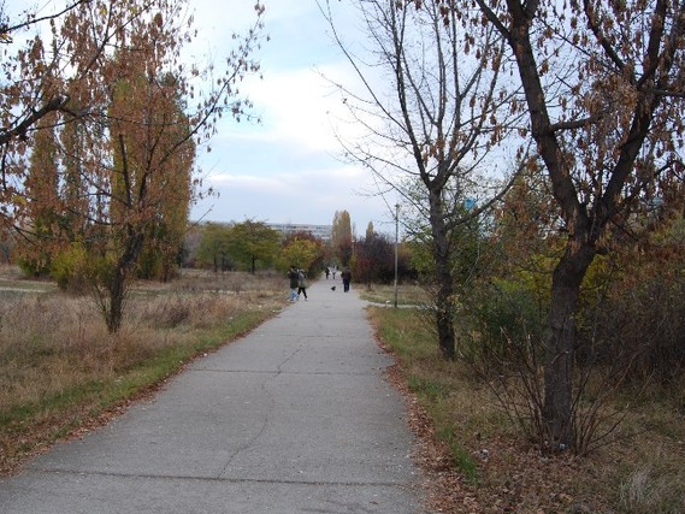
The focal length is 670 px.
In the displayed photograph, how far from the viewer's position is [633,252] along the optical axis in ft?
18.2

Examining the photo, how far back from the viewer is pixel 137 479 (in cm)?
522

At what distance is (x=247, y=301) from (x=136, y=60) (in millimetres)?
20763

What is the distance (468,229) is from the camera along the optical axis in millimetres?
12549

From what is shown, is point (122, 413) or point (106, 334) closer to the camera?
point (122, 413)

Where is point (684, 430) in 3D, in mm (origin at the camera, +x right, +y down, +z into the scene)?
(3834, 1946, 7559)

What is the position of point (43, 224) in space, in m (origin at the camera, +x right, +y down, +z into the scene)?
(-3.56, -0.39, 7.87)

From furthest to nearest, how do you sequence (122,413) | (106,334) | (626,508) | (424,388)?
(106,334) > (424,388) > (122,413) > (626,508)

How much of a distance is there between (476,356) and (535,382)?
5.11 metres

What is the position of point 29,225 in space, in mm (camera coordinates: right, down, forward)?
(-3116, -311, 6561)

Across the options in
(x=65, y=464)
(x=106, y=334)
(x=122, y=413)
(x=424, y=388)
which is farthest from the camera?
(x=106, y=334)

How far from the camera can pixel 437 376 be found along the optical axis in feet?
33.7

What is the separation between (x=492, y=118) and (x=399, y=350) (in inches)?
327

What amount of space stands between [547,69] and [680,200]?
1532 millimetres

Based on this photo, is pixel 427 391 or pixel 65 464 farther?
pixel 427 391

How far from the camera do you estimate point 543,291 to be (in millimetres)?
9991

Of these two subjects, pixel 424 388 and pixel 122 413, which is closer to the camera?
pixel 122 413

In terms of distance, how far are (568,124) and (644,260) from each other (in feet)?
4.22

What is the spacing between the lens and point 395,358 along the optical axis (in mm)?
12698

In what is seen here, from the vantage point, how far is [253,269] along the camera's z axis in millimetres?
63477

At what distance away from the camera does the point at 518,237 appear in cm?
673

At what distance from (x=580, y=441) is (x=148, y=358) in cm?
776

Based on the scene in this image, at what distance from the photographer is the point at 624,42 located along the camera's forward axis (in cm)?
547
